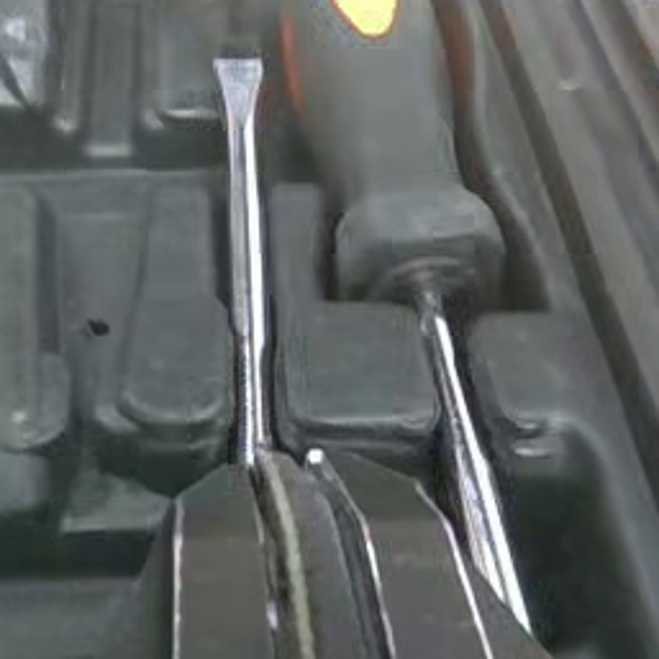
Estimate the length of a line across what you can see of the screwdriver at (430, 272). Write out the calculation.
Actual size: about 2.2 cm
Edges: (344, 294), (503, 254)
Size in the image = sqrt((503 - 344)^2 + (294 - 254)^2) = 164 px
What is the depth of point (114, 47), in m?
0.179
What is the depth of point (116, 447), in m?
0.122
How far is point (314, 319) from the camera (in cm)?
13.1
